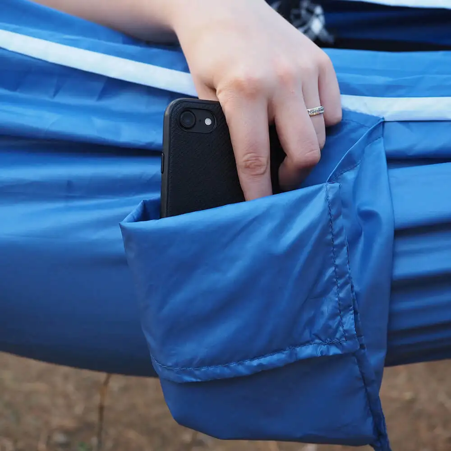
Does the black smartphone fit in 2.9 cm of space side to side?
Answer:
no
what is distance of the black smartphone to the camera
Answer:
44.6 cm
